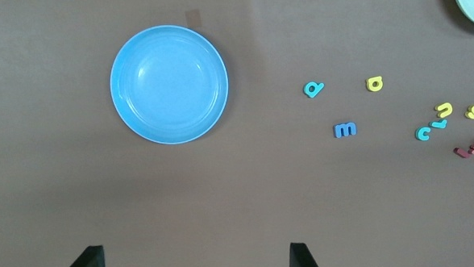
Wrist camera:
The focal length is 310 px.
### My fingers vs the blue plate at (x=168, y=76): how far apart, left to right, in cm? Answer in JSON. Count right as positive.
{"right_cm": -7.6}

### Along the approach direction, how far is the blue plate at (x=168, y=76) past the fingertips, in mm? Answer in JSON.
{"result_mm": 388}

